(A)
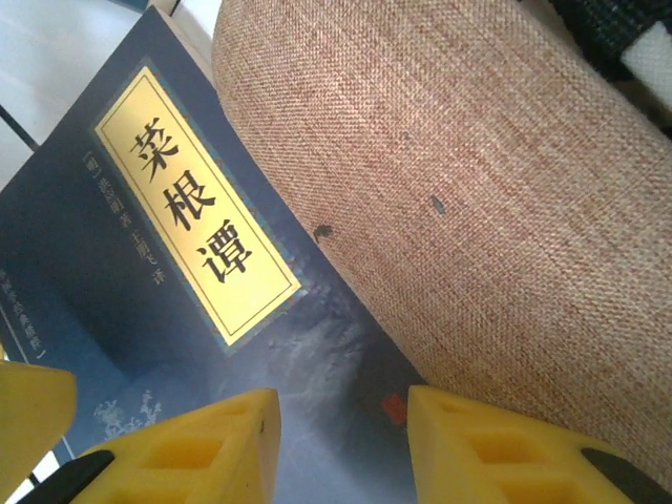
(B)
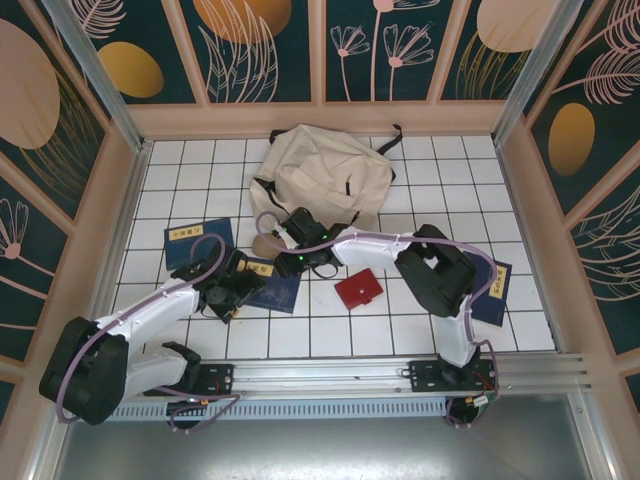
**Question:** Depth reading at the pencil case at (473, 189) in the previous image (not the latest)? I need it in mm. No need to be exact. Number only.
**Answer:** 77

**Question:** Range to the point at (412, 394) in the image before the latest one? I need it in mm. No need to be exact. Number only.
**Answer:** 87

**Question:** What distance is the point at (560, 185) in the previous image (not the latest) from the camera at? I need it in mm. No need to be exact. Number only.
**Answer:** 71

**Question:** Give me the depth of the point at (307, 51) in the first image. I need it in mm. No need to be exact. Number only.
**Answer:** 88

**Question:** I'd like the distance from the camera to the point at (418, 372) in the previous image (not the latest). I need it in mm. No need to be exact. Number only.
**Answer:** 96

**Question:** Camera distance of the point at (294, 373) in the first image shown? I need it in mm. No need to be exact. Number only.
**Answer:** 116

